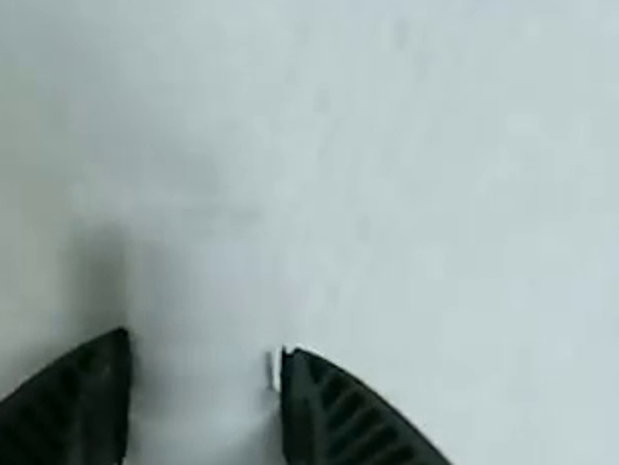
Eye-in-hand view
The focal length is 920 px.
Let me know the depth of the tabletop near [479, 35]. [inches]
I'd say 6.8 inches.
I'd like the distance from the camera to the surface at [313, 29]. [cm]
That's 16.5 centimeters.
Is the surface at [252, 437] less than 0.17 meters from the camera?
Yes
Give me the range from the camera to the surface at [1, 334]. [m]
Looks like 0.150 meters.
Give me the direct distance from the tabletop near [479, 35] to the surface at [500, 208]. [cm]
Straight line: 3.2 centimeters.
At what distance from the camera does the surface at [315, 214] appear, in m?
Roughly 0.165 meters from the viewpoint.
